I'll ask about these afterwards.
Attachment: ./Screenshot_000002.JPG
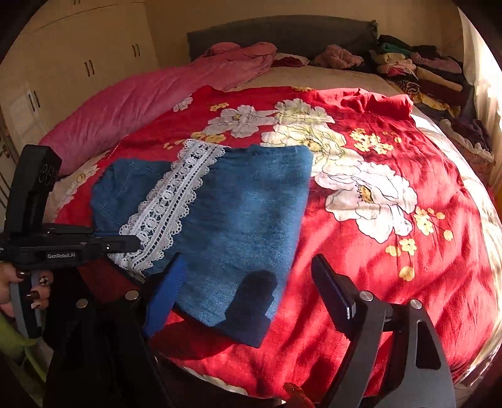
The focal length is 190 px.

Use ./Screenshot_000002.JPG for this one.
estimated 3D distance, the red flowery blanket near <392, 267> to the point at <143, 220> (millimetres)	271
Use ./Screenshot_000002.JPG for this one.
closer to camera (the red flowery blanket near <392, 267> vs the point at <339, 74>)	red flowery blanket near <392, 267>
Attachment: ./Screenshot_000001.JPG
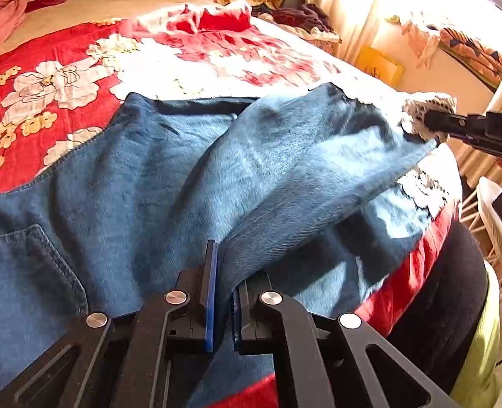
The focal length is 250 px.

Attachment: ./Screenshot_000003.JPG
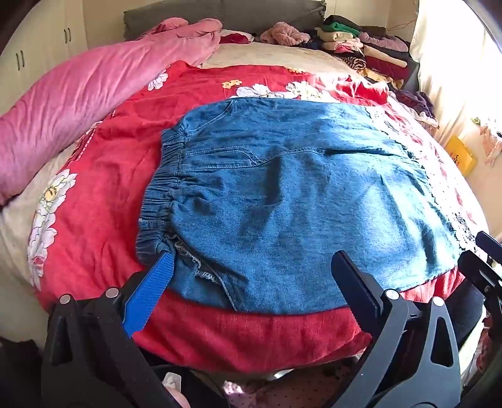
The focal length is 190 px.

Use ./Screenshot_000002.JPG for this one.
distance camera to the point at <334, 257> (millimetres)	163
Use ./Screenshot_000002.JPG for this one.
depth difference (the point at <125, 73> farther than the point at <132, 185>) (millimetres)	1404
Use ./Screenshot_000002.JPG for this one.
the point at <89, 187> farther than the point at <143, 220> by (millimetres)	134
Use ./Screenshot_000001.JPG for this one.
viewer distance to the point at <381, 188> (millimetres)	131
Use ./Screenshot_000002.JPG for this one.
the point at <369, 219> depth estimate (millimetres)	184
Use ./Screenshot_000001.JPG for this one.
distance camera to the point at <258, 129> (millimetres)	199
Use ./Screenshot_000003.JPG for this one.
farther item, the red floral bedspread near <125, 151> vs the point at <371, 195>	red floral bedspread near <125, 151>
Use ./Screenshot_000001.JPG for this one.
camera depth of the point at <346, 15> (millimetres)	1299
